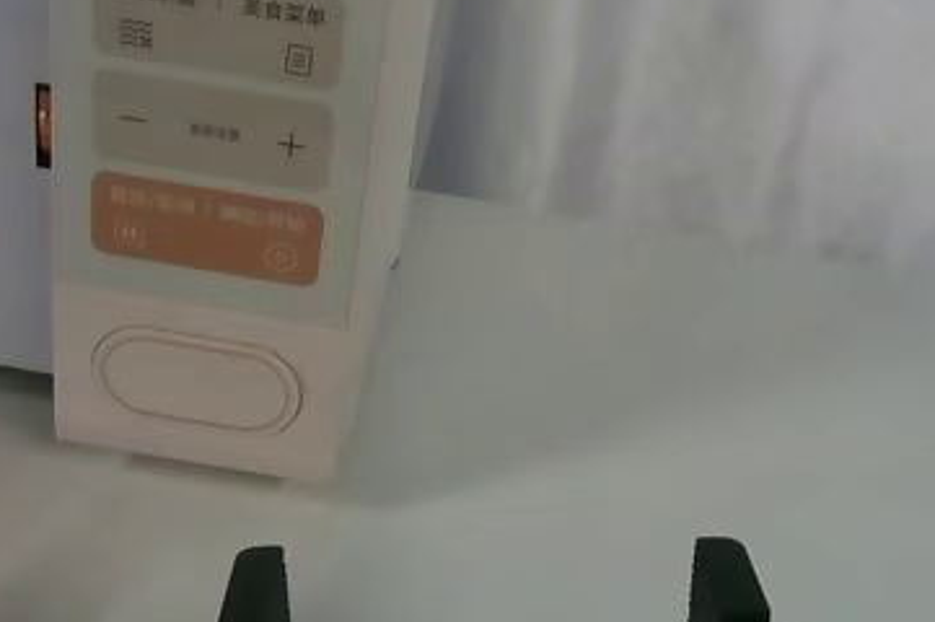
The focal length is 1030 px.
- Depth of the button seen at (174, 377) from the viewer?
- roughly 10.8 in
